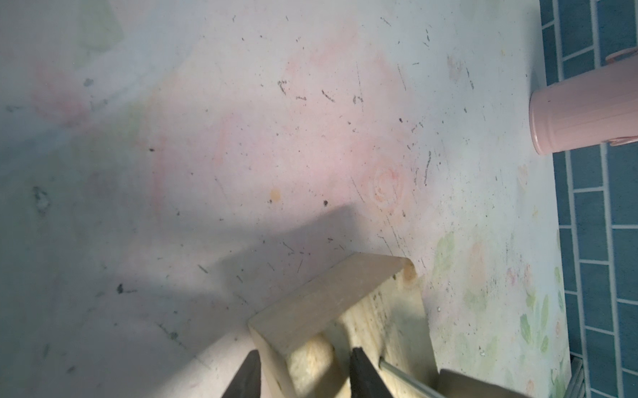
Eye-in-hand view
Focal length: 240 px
### Who is nearer to the camera, pixel (381, 281) or pixel (453, 111)?
Options: pixel (381, 281) | pixel (453, 111)
pixel (381, 281)

### What's the depth of pixel (318, 336) in this frame?
Options: 0.036 m | 0.024 m | 0.083 m | 0.055 m
0.083 m

### Depth estimate for pixel (99, 391), please.
Options: 0.049 m | 0.173 m | 0.074 m | 0.113 m
0.074 m

### How much extra depth does pixel (521, 285) have over pixel (97, 95)?
Options: 0.490 m | 0.244 m
0.244 m

### Find the real distance, not the image one, between pixel (237, 273) and pixel (318, 336).
Options: 0.046 m | 0.022 m | 0.032 m | 0.066 m
0.046 m

### is pixel (237, 273) closer than 0.06 m to the camera
Options: No | Yes
No

### Checking: how far is pixel (453, 111) from pixel (381, 281)?
Options: 0.117 m | 0.329 m | 0.196 m | 0.069 m
0.196 m

